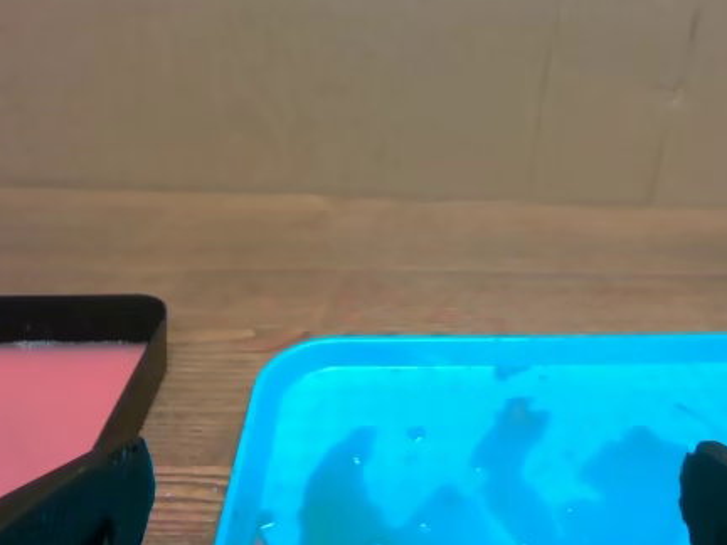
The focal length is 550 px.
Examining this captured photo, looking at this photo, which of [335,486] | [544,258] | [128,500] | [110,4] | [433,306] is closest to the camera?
[128,500]

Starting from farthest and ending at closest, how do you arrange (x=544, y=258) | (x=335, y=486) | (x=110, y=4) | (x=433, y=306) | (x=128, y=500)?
(x=110, y=4) → (x=544, y=258) → (x=433, y=306) → (x=335, y=486) → (x=128, y=500)

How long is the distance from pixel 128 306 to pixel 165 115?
0.980 ft

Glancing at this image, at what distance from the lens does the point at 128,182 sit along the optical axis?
63.4 centimetres

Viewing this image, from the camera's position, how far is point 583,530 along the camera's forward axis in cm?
25.4

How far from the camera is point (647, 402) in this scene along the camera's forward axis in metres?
0.327

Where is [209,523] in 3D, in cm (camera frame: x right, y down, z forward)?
(-7.3, 12.1, 27.1)

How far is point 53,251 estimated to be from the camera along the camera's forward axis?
0.509 meters

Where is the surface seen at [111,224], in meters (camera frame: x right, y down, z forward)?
(-0.242, -0.047, 0.556)

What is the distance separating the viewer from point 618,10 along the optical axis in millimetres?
512

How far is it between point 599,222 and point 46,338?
1.634 ft

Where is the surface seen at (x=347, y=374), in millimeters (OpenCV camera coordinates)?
(-9, 66, 357)

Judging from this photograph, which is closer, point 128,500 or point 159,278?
point 128,500

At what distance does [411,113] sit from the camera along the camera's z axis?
0.575 meters

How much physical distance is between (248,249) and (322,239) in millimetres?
68

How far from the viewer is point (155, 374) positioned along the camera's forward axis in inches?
13.55

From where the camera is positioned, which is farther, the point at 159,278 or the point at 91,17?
the point at 91,17

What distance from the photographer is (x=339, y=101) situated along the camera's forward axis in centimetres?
57.5

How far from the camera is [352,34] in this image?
1.777 feet

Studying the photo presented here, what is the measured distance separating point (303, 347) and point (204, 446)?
0.083 m

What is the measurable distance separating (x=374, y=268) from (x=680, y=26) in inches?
15.47

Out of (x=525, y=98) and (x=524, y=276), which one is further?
(x=525, y=98)

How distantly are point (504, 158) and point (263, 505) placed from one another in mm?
446
